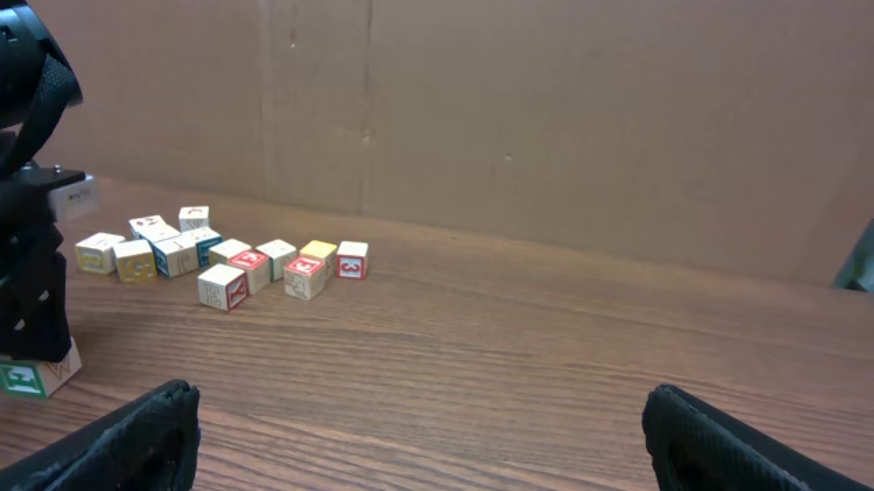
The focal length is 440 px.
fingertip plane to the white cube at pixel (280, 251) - 13 inches
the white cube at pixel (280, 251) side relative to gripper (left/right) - left
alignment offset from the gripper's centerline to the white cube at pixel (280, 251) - 6 inches left, 5 inches down
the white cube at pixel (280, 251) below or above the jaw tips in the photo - above
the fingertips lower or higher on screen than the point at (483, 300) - lower
